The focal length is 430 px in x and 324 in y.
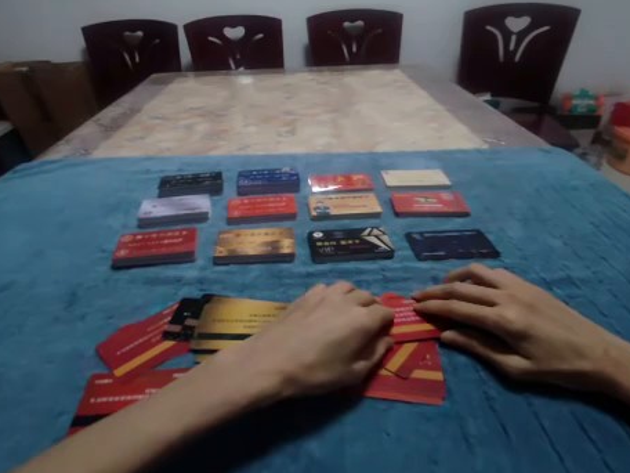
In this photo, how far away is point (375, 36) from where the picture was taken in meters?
1.70

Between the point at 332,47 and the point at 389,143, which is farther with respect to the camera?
the point at 332,47

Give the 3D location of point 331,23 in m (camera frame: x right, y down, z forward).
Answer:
(0.081, -1.180, 1.638)

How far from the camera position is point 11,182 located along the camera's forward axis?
2.175 ft

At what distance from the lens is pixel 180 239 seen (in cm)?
49.0

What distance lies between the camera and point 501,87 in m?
1.80

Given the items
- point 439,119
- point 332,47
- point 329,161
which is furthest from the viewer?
point 332,47

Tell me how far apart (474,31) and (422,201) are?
1.63 meters

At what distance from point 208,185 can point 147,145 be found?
0.29 metres

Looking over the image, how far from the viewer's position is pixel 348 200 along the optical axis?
0.57m

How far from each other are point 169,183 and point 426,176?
0.37 metres

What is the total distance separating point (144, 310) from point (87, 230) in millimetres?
196

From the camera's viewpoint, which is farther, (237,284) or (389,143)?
(389,143)

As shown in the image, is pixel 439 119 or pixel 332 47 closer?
pixel 439 119

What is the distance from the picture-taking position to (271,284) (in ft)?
1.47

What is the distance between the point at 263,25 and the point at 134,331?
1750 mm

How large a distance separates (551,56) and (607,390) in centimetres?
183.1

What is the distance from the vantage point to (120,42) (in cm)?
169.2

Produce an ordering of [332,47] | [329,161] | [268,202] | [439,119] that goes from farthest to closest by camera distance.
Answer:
[332,47] > [439,119] > [329,161] > [268,202]

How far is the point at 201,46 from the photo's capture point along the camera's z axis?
1.66 meters

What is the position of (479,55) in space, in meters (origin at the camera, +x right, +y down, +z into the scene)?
(0.716, -1.019, 1.740)

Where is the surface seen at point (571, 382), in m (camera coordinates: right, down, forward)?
(0.169, 0.124, 0.340)

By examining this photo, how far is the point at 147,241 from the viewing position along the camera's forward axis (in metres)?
0.48
